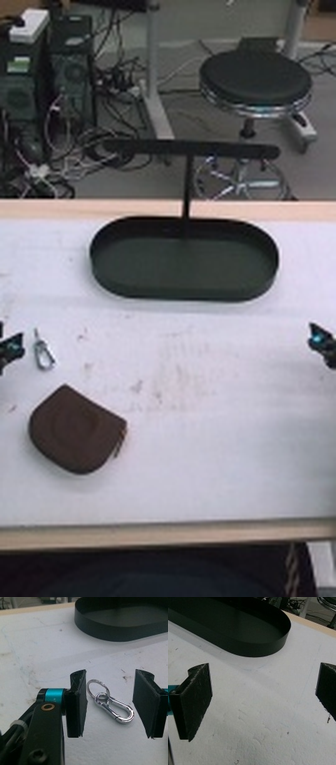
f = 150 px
Q: dist the surface at <157, 642> to the surface at <134, 654> (meters)? Number only.
A: 0.074
Q: Camera-wise, the surface at <134, 654> or the surface at <127, 696>, which is closer?
A: surface at <127, 696>
Q: The surface at <78, 703> is how far from the camera (meters)? Number only.
A: 0.079
Q: farther from camera: the surface at <79, 741> or the surface at <157, 642>?
A: surface at <157, 642>
Q: Estimate the camera's range to the surface at <99, 701>. Report lengths in meters. Number only.
A: 0.180
